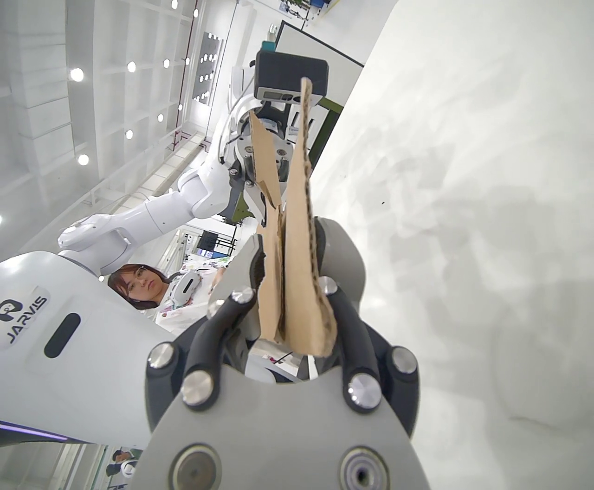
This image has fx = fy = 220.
Which of point (264, 87) and point (172, 73) is at the front, depth-wise?
a) point (172, 73) b) point (264, 87)
b

How far into the scene is point (466, 22), counting from the camera?
a) 46.7 centimetres b) 25.3 centimetres
b

Which is at less depth: point (82, 431) or point (163, 82)?
a) point (163, 82) b) point (82, 431)
b

